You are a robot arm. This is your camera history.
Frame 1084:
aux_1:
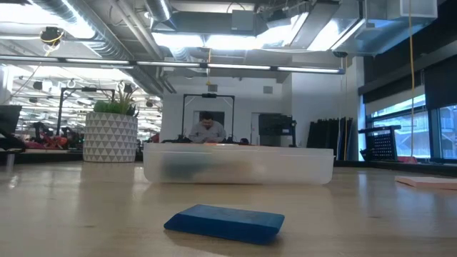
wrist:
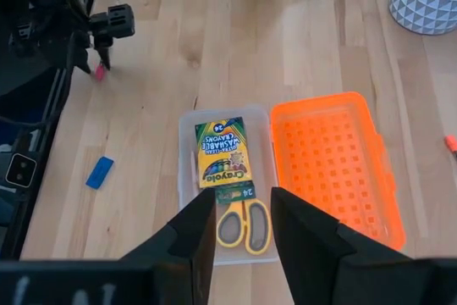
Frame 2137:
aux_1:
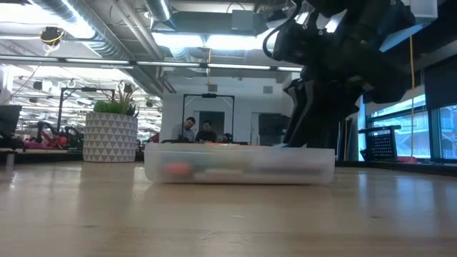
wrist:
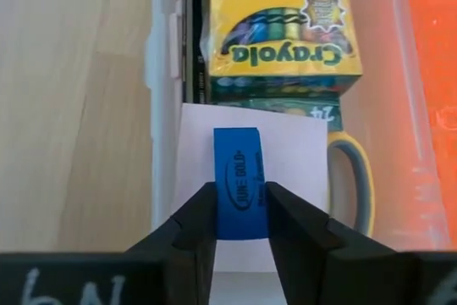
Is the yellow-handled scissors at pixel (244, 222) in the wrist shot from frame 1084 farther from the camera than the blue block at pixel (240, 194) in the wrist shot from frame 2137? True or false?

True

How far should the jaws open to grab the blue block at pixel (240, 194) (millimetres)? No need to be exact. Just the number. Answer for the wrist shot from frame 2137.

19

